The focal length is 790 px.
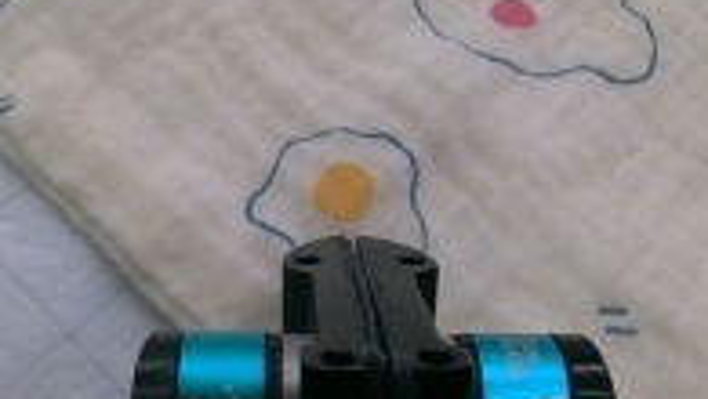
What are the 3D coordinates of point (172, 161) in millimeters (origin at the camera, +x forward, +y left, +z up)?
(126, 29, 6)

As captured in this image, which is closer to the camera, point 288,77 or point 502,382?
point 502,382

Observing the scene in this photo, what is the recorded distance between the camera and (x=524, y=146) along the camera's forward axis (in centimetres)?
14.0

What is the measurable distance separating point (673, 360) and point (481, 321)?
3.4 cm

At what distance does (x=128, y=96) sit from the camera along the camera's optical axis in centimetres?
13.1

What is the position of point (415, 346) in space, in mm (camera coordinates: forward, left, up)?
(77, -6, -14)

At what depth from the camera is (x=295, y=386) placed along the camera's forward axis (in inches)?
3.05

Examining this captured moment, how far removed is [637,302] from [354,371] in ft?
0.231

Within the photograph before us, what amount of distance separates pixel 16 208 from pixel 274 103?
46 mm

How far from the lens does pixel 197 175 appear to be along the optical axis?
0.126 meters

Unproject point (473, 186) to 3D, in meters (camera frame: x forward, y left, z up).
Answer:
(0.134, -0.019, 0.002)

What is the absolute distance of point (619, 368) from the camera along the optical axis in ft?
0.401

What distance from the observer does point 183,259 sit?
118 millimetres

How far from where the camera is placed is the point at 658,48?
0.517ft

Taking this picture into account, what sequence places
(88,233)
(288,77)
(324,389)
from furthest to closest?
(288,77) > (88,233) > (324,389)

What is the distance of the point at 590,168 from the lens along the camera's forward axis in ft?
0.460

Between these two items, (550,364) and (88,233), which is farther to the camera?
(88,233)

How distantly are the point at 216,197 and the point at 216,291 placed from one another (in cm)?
1.6

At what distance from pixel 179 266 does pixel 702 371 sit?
0.268 feet

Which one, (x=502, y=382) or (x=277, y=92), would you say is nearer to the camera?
(x=502, y=382)

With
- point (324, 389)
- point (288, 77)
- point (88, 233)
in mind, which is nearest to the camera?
point (324, 389)

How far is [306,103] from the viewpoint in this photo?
0.136m
